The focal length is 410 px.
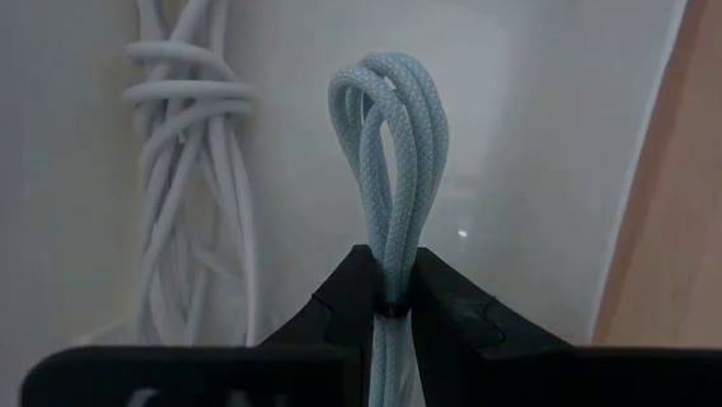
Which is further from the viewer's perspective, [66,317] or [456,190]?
[66,317]

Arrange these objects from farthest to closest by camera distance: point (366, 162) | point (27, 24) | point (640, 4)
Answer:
point (27, 24) → point (640, 4) → point (366, 162)

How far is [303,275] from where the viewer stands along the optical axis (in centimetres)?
14.2

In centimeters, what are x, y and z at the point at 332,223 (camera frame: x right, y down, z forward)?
(-1.0, 0.7, 13.8)

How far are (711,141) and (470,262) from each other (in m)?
0.084

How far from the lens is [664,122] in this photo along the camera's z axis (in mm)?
128

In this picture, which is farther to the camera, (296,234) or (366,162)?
(296,234)

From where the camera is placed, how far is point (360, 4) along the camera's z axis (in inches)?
5.15

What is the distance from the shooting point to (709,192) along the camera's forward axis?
0.421ft

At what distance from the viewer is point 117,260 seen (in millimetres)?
147

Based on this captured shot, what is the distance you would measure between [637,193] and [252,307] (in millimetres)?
131

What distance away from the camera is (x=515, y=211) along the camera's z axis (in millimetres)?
128

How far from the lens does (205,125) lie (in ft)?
0.438

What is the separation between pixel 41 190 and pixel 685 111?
0.729 ft

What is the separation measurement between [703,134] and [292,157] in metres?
0.131

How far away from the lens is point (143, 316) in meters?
0.144

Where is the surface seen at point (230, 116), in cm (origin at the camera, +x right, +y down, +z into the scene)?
(-4.3, -2.9, 13.5)

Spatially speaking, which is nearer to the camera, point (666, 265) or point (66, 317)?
point (666, 265)

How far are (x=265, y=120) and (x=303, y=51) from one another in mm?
26

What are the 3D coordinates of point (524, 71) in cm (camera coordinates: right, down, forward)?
(5.1, -4.2, 12.9)

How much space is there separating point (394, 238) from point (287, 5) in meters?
0.089

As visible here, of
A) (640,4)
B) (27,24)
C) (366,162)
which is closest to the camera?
(366,162)

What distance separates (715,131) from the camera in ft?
0.417
